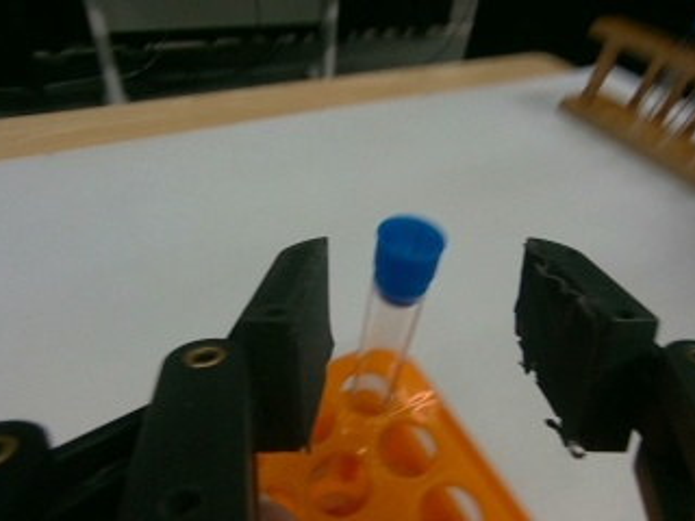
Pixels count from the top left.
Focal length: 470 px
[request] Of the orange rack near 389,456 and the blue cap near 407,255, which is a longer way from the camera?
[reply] The orange rack
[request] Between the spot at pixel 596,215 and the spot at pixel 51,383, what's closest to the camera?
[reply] The spot at pixel 51,383
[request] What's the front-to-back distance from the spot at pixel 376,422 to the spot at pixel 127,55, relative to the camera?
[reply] 68.5 in
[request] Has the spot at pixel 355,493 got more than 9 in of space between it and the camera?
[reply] No
